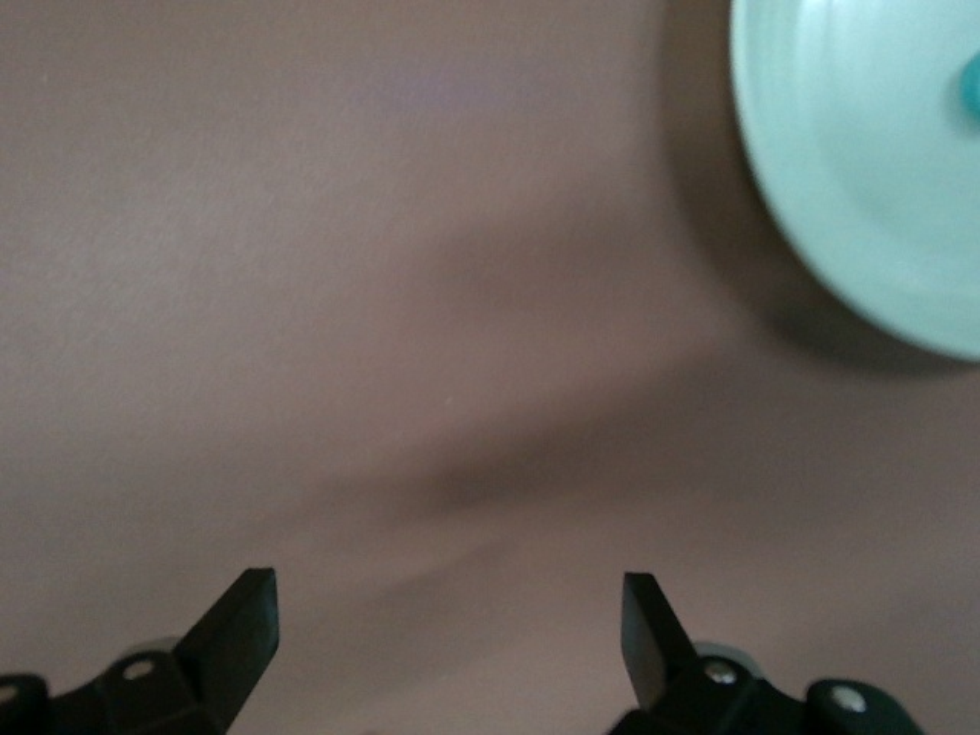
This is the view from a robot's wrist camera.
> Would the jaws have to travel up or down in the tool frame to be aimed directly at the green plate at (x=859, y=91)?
It's up in the gripper's frame.
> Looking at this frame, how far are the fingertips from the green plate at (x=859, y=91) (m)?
Close to 0.189m.
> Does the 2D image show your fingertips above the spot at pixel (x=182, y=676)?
Yes.
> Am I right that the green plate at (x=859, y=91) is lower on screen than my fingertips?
No.
